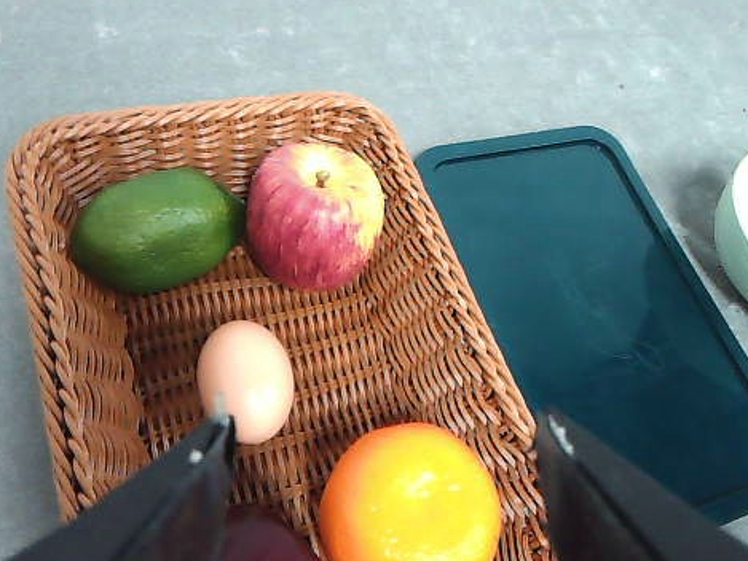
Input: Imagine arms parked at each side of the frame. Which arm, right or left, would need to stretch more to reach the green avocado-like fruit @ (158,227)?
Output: right
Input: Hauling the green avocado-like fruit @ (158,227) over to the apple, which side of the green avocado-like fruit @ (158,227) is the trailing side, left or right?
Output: left
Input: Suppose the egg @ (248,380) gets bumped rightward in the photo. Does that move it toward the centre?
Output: yes
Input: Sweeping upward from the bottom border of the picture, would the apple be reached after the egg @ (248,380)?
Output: yes
